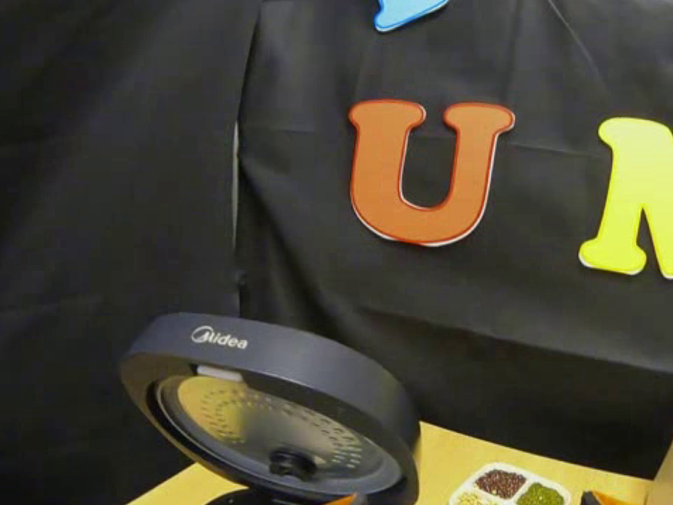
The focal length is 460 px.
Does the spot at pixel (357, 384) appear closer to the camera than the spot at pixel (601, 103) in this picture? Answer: yes
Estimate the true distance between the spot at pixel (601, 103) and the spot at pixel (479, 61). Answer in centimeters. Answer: 23.4 cm
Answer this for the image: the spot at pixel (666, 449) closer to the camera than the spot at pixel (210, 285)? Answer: yes
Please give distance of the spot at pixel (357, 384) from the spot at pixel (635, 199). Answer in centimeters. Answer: 61.2 cm
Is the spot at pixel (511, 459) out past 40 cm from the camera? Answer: yes
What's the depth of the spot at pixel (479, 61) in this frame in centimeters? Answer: 71.8 cm
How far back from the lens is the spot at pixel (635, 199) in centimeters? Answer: 59.9 cm
